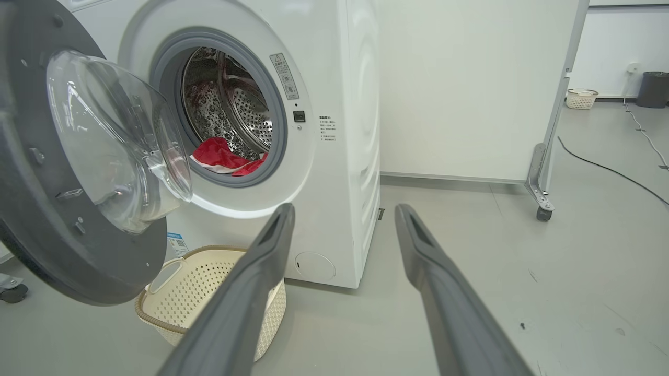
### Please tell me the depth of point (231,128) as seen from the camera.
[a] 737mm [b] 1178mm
a

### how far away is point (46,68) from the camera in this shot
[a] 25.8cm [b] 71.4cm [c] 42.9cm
a

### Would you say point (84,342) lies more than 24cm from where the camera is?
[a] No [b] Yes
b

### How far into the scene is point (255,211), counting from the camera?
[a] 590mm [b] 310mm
a

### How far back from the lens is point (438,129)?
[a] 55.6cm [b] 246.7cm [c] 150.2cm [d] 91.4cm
d

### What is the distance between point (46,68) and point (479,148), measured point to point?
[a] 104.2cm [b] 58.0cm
a

